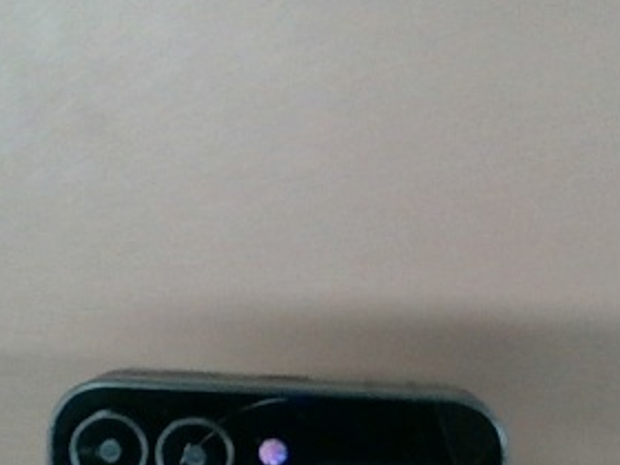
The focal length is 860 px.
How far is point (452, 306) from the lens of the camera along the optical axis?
0.231 m

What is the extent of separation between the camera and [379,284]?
0.754 ft

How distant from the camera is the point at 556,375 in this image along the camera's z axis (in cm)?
23.3

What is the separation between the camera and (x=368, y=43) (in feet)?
0.744

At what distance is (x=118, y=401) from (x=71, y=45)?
121mm

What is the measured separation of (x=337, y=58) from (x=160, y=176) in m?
0.055

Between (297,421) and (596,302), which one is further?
(596,302)

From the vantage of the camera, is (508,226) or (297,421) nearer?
(297,421)

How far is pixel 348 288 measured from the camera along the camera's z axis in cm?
23.0

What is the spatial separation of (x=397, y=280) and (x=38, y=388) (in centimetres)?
10.1

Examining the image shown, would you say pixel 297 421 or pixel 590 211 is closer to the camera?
pixel 297 421

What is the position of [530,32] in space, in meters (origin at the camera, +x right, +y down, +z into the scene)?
(0.058, -0.052, 0.228)

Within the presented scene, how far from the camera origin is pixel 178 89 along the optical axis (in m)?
0.226

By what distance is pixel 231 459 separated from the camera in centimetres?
13.4

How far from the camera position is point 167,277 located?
0.228 meters

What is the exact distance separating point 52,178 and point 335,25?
83 mm

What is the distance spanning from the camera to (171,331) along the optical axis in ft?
0.752

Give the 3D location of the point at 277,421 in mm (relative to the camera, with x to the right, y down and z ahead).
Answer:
(-5, 30, 134)

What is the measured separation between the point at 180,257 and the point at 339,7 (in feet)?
0.253

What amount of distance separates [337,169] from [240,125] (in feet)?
0.091

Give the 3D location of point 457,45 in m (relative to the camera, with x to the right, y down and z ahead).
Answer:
(0.039, -0.049, 0.227)
